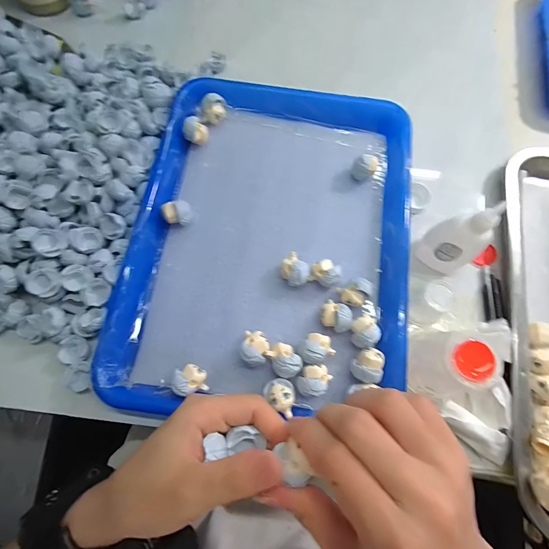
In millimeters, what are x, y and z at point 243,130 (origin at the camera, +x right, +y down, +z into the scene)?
(-34, -155, 336)

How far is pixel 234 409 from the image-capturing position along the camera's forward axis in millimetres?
185

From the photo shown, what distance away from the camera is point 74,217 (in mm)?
294

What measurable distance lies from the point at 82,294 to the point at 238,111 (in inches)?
9.49

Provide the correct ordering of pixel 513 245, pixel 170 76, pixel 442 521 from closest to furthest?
pixel 442 521 → pixel 513 245 → pixel 170 76

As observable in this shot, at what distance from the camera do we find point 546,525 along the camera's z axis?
0.745ft

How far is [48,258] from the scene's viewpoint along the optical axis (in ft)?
0.881

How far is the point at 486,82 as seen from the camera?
38.1 centimetres

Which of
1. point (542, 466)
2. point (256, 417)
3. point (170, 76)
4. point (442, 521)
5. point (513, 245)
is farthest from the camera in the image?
point (170, 76)

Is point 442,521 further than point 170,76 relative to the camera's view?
No

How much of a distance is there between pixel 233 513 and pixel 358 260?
25.9cm

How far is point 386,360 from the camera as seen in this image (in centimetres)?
25.6

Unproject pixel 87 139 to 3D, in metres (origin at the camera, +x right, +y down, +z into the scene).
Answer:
(-0.183, -0.132, 0.305)

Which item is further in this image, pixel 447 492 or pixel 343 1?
pixel 343 1

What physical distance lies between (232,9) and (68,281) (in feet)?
1.321

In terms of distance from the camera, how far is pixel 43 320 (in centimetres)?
26.5

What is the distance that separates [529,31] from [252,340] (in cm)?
52.0

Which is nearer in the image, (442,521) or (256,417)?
(442,521)

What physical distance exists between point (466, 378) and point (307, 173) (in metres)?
0.233

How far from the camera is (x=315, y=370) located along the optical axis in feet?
0.826

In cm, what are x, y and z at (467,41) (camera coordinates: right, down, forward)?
(25.1, -30.3, 40.4)

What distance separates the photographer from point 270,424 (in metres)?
0.184

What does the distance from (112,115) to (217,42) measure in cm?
18.7
